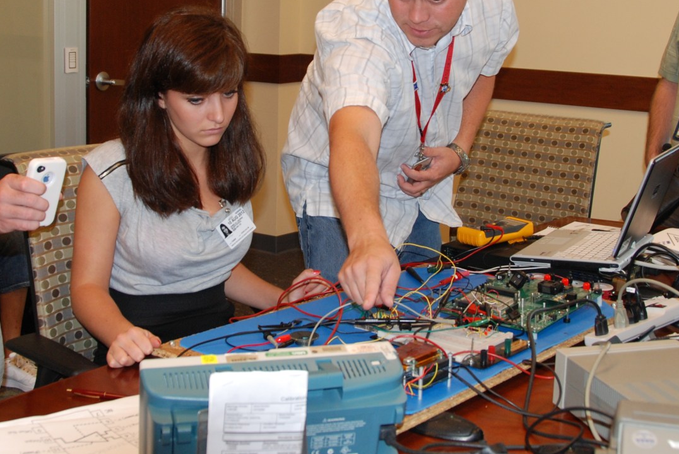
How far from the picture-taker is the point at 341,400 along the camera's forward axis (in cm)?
107

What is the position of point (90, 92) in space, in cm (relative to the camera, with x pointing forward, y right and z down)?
(425, -118, -64)

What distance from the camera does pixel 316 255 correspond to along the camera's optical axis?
7.31ft

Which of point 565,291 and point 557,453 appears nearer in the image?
point 557,453

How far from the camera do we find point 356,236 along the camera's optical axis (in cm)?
157

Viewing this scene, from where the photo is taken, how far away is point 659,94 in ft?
11.1

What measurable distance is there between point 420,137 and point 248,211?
0.51 m

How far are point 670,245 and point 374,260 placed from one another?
1.06 metres

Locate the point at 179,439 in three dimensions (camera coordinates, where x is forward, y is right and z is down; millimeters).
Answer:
(1010, -174, 229)

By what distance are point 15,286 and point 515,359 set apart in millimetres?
2036

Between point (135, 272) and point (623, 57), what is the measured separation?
294 centimetres

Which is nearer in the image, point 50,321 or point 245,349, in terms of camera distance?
point 245,349

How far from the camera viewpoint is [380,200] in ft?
7.49

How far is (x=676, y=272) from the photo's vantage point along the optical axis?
2.02m

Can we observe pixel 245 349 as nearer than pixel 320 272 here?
Yes

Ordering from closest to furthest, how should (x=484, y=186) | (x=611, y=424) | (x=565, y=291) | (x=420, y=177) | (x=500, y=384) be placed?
(x=611, y=424) < (x=500, y=384) < (x=565, y=291) < (x=420, y=177) < (x=484, y=186)

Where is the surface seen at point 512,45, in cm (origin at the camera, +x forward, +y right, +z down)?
(240, 46, -48)

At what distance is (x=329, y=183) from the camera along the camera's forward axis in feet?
6.37

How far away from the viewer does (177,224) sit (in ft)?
6.10

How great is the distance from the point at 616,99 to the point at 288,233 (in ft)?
6.48

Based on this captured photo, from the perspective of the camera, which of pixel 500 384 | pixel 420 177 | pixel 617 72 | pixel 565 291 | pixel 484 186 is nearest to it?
pixel 500 384

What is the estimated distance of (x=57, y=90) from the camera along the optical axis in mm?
4099

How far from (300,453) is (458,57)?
4.57 feet
